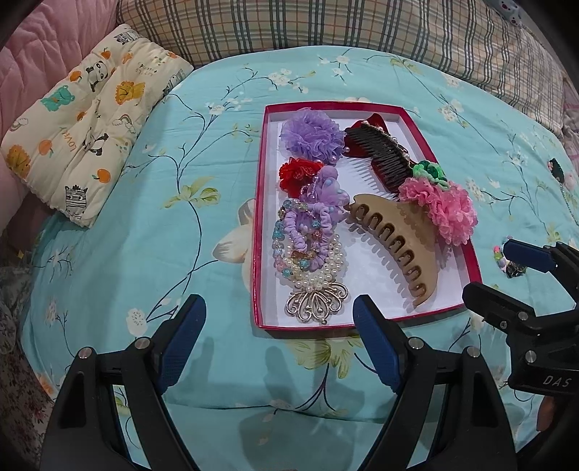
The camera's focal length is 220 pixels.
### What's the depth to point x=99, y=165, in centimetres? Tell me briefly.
Along the camera's viewing axis, point x=99, y=165 is 26.1 centimetres out.

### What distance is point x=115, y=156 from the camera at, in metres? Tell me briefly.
From where the picture was taken, point x=115, y=156 is about 0.288 metres away.

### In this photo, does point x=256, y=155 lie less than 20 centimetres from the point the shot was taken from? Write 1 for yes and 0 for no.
0

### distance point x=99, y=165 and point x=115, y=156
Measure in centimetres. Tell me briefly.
Point x=115, y=156 lies at a distance from point x=99, y=165 of about 3.6 centimetres.

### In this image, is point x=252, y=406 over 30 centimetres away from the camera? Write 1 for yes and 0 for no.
0

